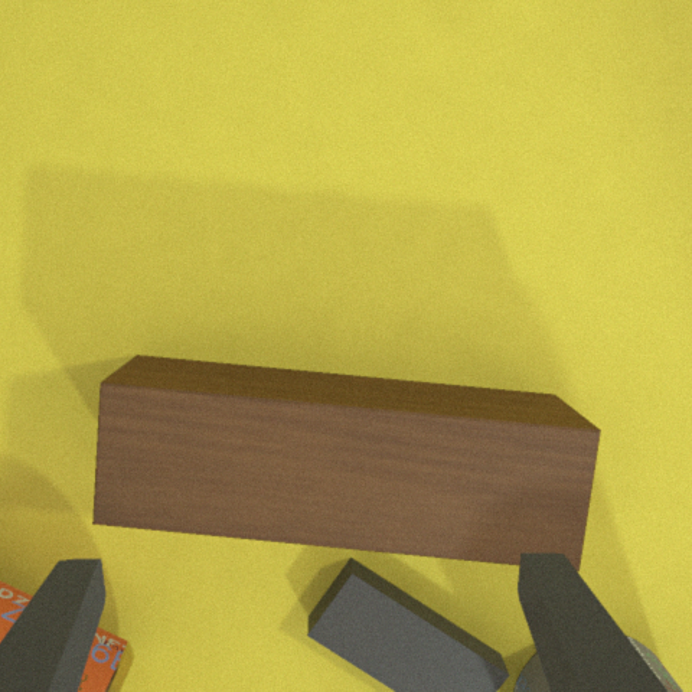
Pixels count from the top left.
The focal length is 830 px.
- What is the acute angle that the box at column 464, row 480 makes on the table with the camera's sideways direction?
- 6°
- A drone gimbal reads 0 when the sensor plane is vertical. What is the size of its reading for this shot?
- 81°
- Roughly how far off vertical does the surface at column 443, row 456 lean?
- 90°
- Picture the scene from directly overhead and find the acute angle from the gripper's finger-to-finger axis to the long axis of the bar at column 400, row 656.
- 35°
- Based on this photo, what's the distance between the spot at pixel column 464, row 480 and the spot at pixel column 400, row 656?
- 0.10 metres
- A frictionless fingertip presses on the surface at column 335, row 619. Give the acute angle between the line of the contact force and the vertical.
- 0°
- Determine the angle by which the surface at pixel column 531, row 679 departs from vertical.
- 0°
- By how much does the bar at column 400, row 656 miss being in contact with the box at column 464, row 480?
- 0.03 metres
